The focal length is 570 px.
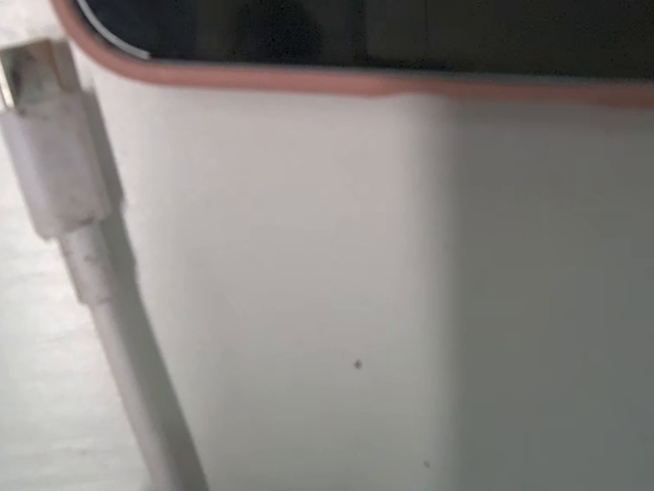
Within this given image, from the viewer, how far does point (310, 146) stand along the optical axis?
0.256ft

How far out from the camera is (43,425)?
87mm

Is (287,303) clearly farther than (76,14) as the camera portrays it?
Yes

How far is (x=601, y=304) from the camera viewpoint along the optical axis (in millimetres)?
90

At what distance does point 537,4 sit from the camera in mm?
67

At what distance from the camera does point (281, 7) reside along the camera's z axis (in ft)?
0.209

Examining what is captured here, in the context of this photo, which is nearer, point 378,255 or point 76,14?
point 76,14

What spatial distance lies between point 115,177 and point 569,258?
0.065m

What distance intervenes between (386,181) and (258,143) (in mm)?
18

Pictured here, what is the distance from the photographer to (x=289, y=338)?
0.087 m

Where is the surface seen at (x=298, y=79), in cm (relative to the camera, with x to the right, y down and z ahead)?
(-0.4, -1.8, 6.6)

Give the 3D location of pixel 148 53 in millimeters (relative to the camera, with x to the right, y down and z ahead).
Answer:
(-21, -21, 64)

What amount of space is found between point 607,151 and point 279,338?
0.166 feet

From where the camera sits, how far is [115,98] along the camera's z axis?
0.241 ft

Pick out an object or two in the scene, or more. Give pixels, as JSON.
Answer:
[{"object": "charging cable", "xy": [167, 430]}]

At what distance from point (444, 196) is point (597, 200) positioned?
2.1 cm

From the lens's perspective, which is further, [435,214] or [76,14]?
[435,214]

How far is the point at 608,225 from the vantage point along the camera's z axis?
8.6cm
